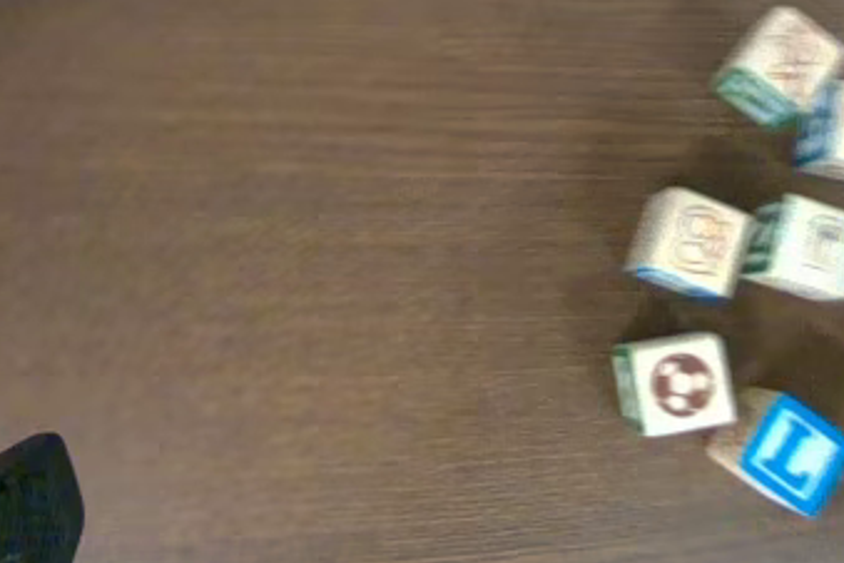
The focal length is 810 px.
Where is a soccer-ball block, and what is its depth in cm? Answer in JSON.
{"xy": [673, 382], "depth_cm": 27.3}
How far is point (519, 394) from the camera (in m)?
0.30
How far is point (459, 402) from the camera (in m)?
0.30
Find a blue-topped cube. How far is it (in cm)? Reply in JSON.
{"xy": [785, 449], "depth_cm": 27.1}
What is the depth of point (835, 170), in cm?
30.7
